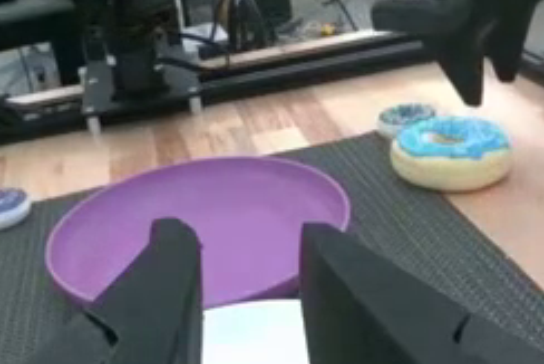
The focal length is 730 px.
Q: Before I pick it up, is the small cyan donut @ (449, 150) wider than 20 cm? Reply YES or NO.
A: NO.
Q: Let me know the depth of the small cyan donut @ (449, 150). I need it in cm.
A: 50.7 cm.
